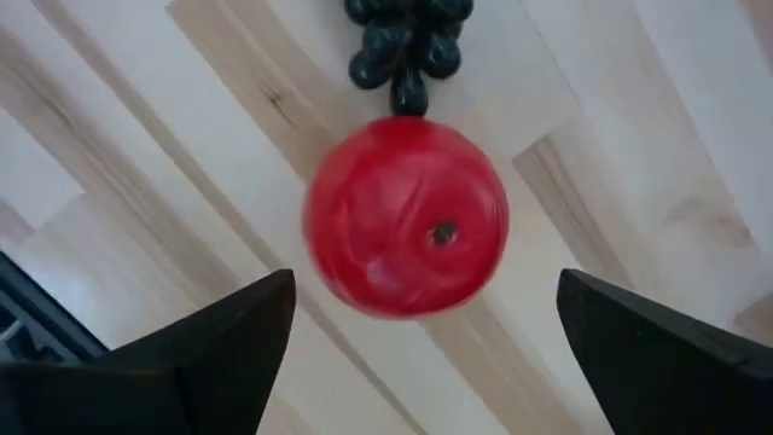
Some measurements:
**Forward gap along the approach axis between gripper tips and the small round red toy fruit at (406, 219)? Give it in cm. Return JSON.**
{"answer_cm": 1.7}

